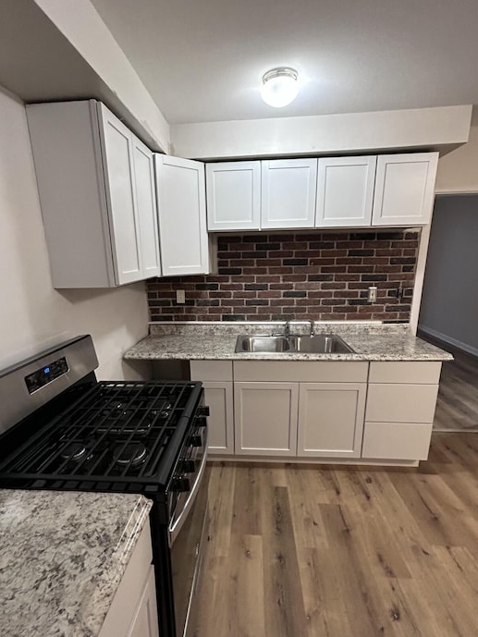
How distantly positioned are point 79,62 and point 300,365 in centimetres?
186

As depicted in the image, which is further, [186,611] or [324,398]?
[324,398]

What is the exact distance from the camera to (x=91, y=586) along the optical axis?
0.60m

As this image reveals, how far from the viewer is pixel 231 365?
88.8 inches

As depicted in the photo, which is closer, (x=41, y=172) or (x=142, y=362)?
(x=41, y=172)

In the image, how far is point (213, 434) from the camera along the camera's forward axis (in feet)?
7.78

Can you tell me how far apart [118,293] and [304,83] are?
161cm

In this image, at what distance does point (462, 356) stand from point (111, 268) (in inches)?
196

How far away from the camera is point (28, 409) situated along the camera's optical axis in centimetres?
112

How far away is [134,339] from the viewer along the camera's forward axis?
2.49 meters

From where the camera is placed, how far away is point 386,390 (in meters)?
2.25

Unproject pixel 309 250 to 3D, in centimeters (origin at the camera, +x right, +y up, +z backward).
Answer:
(55, 53, -273)

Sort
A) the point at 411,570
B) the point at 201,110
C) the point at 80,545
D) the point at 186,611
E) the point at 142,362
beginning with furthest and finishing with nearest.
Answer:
the point at 142,362 → the point at 201,110 → the point at 411,570 → the point at 186,611 → the point at 80,545

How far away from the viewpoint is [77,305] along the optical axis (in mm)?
1637

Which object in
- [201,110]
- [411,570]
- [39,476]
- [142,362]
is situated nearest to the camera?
[39,476]

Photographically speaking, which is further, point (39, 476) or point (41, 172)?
point (41, 172)

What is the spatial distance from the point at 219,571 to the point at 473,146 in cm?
325

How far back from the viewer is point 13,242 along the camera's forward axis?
1.23m

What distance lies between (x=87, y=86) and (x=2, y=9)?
16.3 inches

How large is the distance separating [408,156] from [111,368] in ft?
7.71

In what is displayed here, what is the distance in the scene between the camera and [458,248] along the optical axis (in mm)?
5208

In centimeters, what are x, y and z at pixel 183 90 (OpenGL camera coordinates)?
(-31, 125, -189)

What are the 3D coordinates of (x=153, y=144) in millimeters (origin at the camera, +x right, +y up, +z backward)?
(-522, 1036, -2042)
